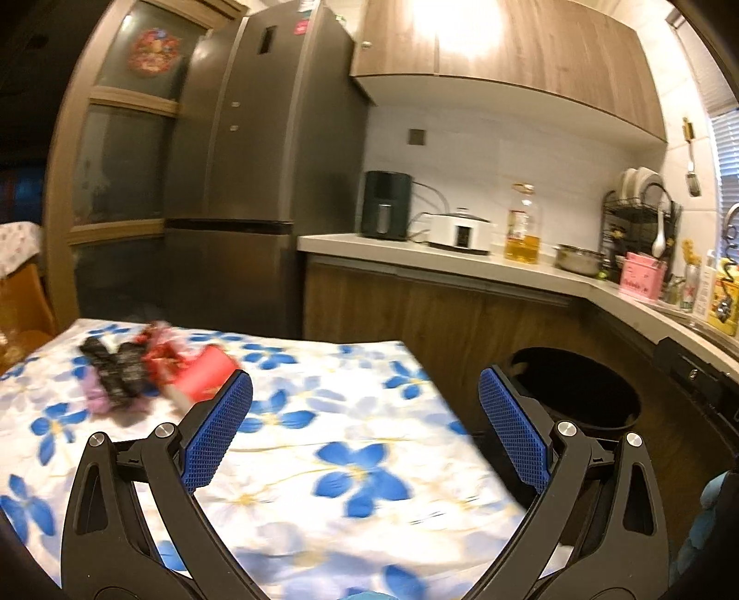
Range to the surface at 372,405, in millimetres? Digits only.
359
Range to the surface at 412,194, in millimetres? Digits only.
1328
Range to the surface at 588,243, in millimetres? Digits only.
1098
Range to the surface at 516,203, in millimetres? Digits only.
1023
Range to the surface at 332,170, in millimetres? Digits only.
1073
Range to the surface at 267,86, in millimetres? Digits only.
729
